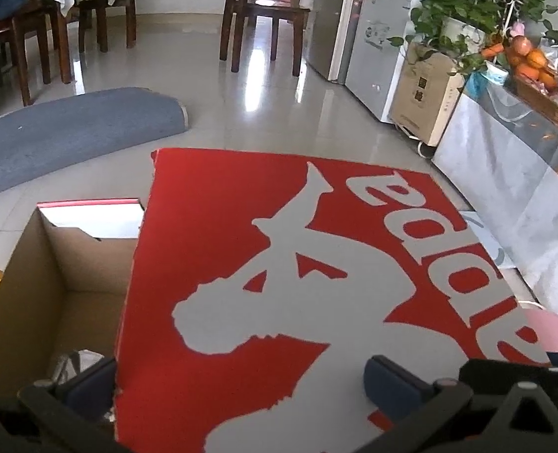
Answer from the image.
Give the pixel coordinates of a gray mat. x=36, y=150
At what distance from the camera does the shiny floor near x=261, y=96 appear? Give it in metres. Round it. Answer in a sentence. The depth of the shiny floor near x=261, y=96 is 1.7m.
